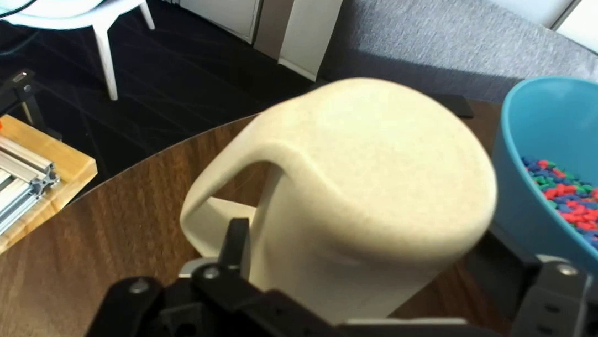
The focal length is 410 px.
1. Distance of the spot at (445, 304) from the lens? Tell me briefly.
The spot at (445, 304) sits about 219 mm away.
2. distance from the spot at (445, 304) to the spot at (515, 167)? Tell me briefly.
Around 81 mm.
3. Which one is less deep in the scene, the spot at (68, 210) or the spot at (596, 92)? Tell me briefly.
That would be the spot at (68, 210).
4. distance from the spot at (596, 92) to the spot at (359, 193)? Tell me briefly.
Estimated: 264 mm.
5. Between the spot at (68, 210) and the spot at (131, 14), how far is it? Tell me briefly.
approx 2023 mm
6. is the spot at (359, 193) more distant from the lens than the spot at (131, 14)
Return a boolean.
false
